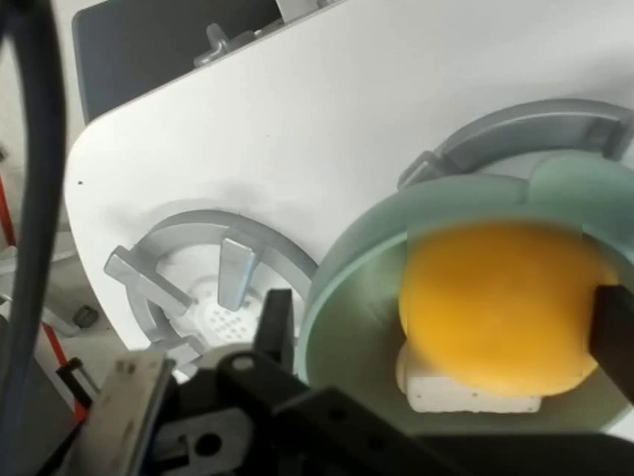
**Measure point (331, 150) to point (45, 459), straight line. (Unit: m) Just the number.**
2.088

**I'd like the distance from the camera to point (45, 459). (Unit: m) Just the number.**
1.921

**How far off is point (103, 250) from whoever took this picture, in m? Just the number.**
0.327

**Measure point (615, 223) to the orange sponge located at (501, 309), straight line. (Unit: m) Just the number.**
0.039

**How far is point (263, 345) located from point (78, 351), in m? Just the number.**
2.015

